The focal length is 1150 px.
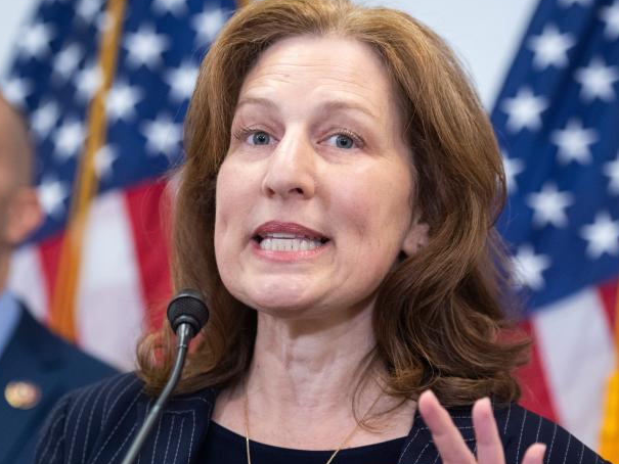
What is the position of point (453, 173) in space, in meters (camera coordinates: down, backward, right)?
(-0.09, -1.78, 0.22)

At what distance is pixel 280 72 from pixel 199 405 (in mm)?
540

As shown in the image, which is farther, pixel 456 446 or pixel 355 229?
pixel 355 229

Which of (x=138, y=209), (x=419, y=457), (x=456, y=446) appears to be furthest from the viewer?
(x=138, y=209)

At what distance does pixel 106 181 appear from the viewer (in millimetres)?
3232

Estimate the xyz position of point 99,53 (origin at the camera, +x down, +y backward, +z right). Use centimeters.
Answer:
(-51, -328, -60)

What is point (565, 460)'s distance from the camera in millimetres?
1644

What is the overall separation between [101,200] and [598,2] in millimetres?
1428

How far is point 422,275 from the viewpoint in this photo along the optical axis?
1768 mm

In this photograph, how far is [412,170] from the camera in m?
1.80

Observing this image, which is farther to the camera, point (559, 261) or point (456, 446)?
point (559, 261)

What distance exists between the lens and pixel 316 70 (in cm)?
176

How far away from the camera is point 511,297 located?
2102mm

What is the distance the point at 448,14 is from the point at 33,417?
1.44 m

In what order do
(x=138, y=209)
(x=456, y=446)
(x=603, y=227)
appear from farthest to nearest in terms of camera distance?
(x=138, y=209)
(x=603, y=227)
(x=456, y=446)

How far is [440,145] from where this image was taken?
1.78m

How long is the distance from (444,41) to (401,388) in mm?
567

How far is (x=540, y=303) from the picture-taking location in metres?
2.74

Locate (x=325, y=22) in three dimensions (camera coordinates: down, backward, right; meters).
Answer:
(-0.33, -1.83, 0.03)

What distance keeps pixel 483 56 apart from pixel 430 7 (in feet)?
0.66

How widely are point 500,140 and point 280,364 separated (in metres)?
1.21

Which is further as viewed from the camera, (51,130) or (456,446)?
(51,130)

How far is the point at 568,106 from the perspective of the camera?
278 cm
